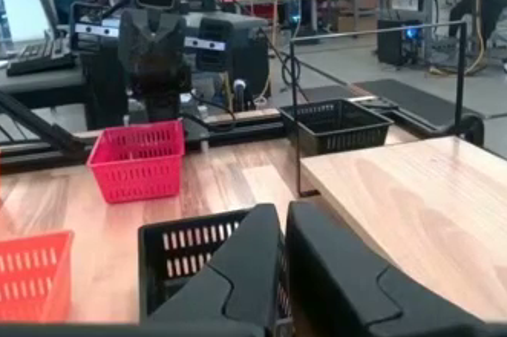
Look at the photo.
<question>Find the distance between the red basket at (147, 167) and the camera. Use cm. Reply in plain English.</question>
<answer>The red basket at (147, 167) lies at roughly 62.7 cm from the camera.</answer>
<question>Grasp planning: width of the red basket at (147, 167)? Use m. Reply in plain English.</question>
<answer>The physical width of the red basket at (147, 167) comes out to 0.112 m.</answer>
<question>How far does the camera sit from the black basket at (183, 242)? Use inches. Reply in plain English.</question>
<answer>From where the picture was taken, the black basket at (183, 242) is about 17.1 in away.</answer>
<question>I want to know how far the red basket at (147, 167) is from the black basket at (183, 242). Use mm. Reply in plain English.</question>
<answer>The segment joining the red basket at (147, 167) and the black basket at (183, 242) has a length of 211 mm.</answer>
